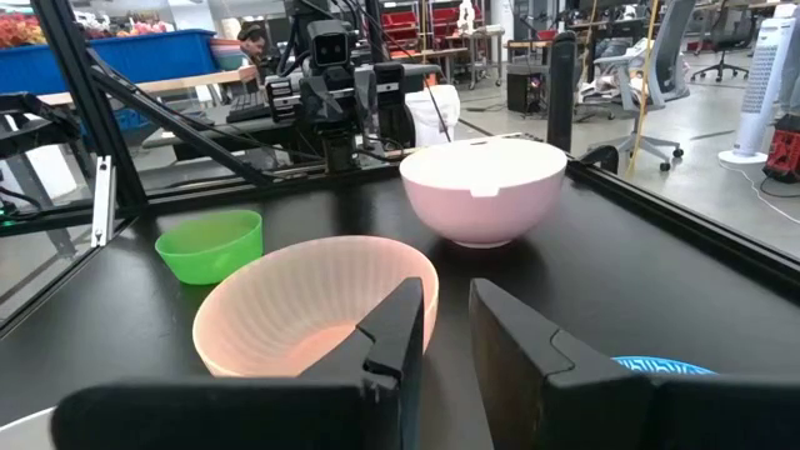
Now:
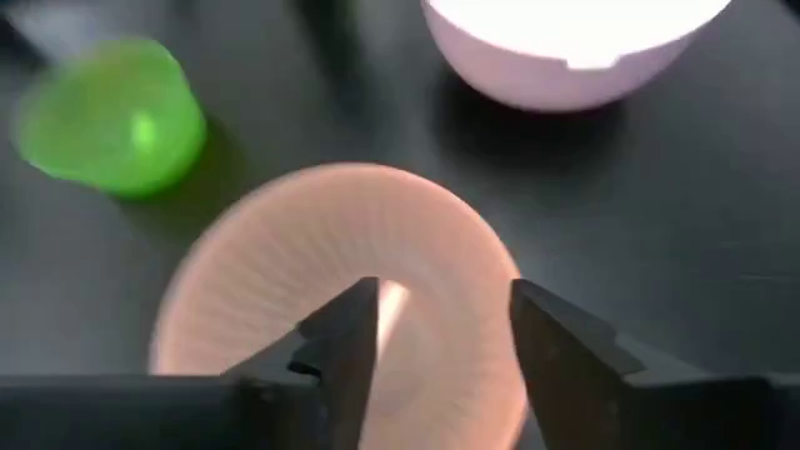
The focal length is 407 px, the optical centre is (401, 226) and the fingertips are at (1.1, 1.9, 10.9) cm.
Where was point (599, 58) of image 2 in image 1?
[489, 190]
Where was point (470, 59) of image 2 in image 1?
[428, 205]
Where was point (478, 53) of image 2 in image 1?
[428, 197]
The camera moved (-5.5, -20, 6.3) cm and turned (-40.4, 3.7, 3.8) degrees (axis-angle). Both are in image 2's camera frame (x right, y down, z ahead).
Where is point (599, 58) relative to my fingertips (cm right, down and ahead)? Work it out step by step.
In image 1: (489, 190)
Lens distortion: small
Corrected for the turn = (489, 190) rotated by (40.4, -3.7, -3.8) degrees = (476, -192)
Shift in y = -192 - 58 = -250 px
Pixels from centre = -192 - 226 = -418 px
Depth = (focal length * move down - pixels from centre * move ahead) / shift = (407 * (-20) - (-418) * 6.3) / (-250) = (-8140 - (-2633.4)) / (-250) = -5506.6 / (-250) = 22.0 cm
Right of the camera: about 10.8 cm
Down from the camera: about -9.2 cm
From the fingertips = (right, down, depth) - fingertips = (10.8, -9.2, 22.0) - (1.1, 1.9, 10.9) = (9.7, -11.1, 11.1) cm
Between the fingers? no
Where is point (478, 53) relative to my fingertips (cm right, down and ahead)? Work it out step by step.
In image 1: (428, 197)
Lens distortion: small
Corrected for the turn = (428, 197) rotated by (40.4, -3.7, -3.8) degrees = (391, -175)
Shift in y = -175 - 53 = -228 px
Pixels from centre = -175 - 226 = -401 px
Depth = (focal length * move down - pixels from centre * move ahead) / shift = (407 * (-20) - (-401) * 6.3) / (-228) = (-8140 - (-2526.3)) / (-228) = -5613.7 / (-228) = 24.6 cm
Right of the camera: about 4.7 cm
Down from the camera: about -10.6 cm
From the fingertips = (right, down, depth) - fingertips = (4.7, -10.6, 24.6) - (1.1, 1.9, 10.9) = (3.6, -12.5, 13.7) cm
Between the fingers? no
